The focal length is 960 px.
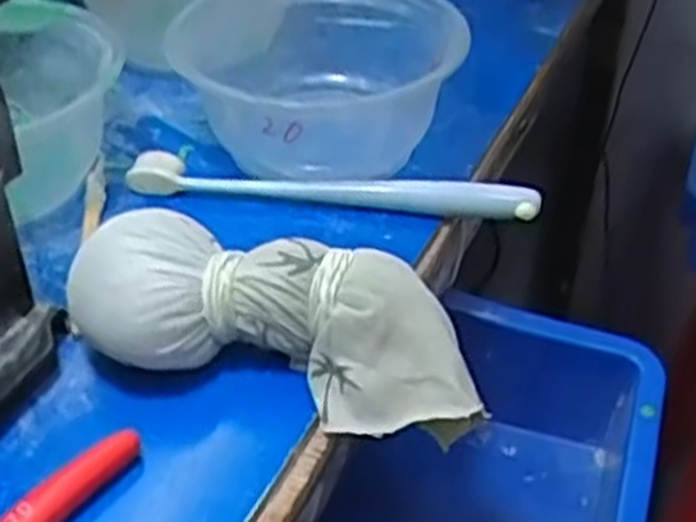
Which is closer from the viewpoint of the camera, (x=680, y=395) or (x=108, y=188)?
(x=108, y=188)

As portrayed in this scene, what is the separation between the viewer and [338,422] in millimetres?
335

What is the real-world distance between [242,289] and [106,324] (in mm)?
47

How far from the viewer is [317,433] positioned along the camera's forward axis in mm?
335

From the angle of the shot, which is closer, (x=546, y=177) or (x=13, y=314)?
(x=13, y=314)

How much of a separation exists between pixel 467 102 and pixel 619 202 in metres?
0.665

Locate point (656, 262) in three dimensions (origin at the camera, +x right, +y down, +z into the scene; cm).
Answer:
(42.0, 0.3, 129.8)

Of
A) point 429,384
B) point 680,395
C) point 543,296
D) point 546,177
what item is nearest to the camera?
point 429,384

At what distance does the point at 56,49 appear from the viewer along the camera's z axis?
0.459 metres

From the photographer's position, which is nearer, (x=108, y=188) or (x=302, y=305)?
(x=302, y=305)

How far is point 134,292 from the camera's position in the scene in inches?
12.89

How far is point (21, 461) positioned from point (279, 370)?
93 millimetres

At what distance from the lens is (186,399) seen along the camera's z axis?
34.5 centimetres

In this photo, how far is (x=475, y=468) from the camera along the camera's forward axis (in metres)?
0.494

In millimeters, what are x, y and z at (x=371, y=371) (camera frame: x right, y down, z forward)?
(8, 38, 334)

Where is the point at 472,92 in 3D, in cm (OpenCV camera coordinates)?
(6.7, -9.0, 51.3)

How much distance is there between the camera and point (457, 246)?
1.505 feet

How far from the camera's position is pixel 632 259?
127.8 cm

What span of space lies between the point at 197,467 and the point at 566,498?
0.231 metres

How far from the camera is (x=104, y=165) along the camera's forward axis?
44.9 centimetres

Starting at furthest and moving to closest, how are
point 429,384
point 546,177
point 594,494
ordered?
1. point 546,177
2. point 594,494
3. point 429,384

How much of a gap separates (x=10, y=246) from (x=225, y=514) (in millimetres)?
121

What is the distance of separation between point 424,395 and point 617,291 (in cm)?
107.6
